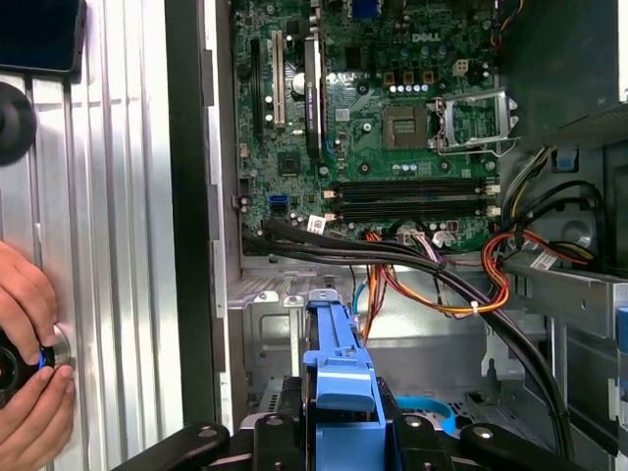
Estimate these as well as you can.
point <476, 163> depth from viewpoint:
36.3 centimetres.
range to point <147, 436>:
39.6 centimetres.
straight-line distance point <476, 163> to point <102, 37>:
38.8 centimetres.
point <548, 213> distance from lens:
37.2 centimetres.
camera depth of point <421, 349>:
38.7 centimetres.
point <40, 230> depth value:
39.5 centimetres.
